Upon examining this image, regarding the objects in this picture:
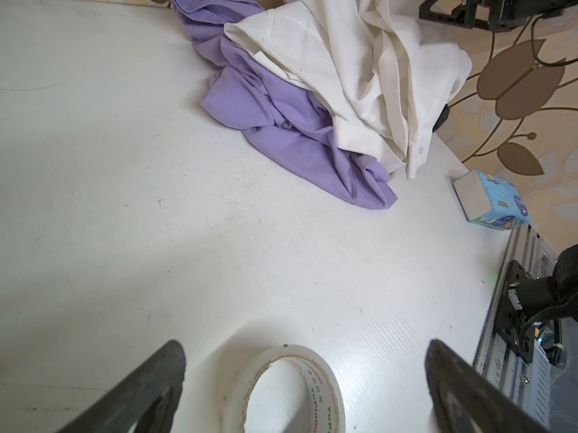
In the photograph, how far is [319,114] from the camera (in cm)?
38.4

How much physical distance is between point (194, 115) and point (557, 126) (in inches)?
29.54

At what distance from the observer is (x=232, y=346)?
22.7cm

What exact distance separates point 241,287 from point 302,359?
0.293ft

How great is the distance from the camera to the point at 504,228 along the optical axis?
50.2 centimetres

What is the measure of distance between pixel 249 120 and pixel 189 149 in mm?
89

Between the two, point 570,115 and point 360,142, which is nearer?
point 360,142

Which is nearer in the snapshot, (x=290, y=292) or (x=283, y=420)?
(x=283, y=420)

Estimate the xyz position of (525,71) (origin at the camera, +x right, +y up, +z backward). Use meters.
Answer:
(0.531, 0.306, -0.503)

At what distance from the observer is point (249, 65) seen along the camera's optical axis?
0.347 meters

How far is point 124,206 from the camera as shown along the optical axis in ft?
0.817

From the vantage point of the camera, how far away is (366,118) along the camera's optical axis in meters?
0.370

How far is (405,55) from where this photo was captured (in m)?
0.331

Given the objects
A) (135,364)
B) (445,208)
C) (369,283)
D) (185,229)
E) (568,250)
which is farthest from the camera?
(445,208)

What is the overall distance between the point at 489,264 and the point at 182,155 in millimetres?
555

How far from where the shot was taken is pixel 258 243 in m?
0.283

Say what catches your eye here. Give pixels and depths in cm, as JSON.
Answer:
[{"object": "tape roll", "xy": [286, 390], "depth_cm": 22.5}]

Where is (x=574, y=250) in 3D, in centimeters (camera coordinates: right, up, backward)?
(43.5, -4.8, -33.6)
